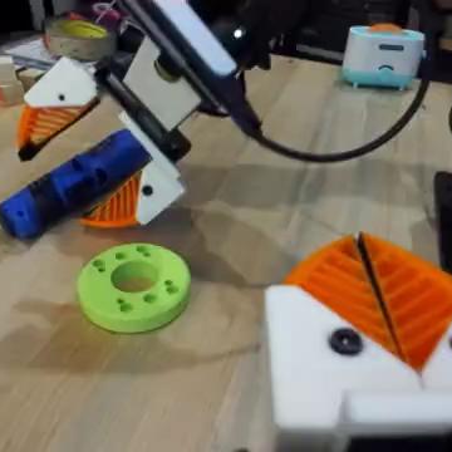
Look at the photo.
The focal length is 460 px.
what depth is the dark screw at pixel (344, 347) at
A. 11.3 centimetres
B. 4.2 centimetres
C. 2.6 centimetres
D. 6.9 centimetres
A
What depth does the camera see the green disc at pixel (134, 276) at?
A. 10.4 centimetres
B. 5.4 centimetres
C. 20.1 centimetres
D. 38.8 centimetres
D
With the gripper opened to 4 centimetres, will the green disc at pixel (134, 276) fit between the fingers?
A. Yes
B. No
B
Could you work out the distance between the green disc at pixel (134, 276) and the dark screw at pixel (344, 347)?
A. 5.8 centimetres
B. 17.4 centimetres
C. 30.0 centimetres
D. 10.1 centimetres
C
